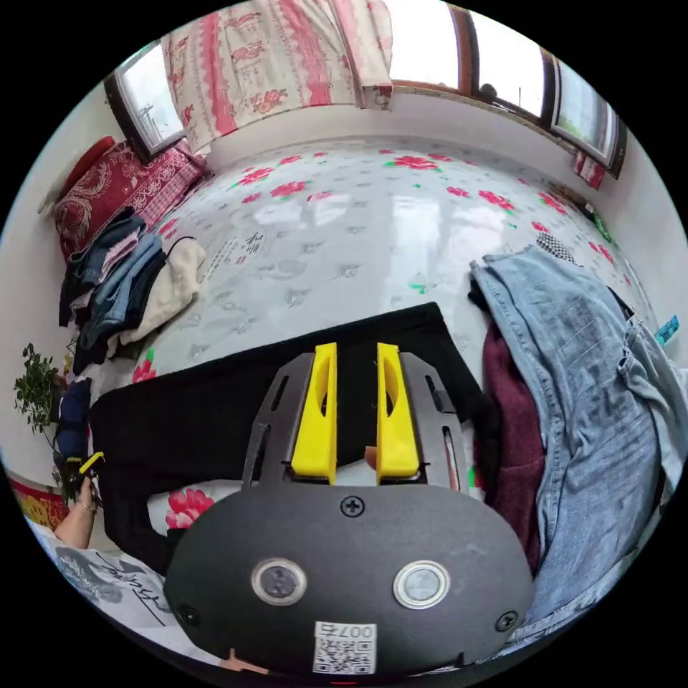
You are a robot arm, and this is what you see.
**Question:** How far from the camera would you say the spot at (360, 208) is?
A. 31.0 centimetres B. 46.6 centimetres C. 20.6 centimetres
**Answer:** B

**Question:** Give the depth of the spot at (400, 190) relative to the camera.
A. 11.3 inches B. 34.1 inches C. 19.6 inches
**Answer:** C

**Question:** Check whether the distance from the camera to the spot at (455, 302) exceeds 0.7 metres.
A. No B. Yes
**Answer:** A

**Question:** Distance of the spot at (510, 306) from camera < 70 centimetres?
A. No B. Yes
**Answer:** B

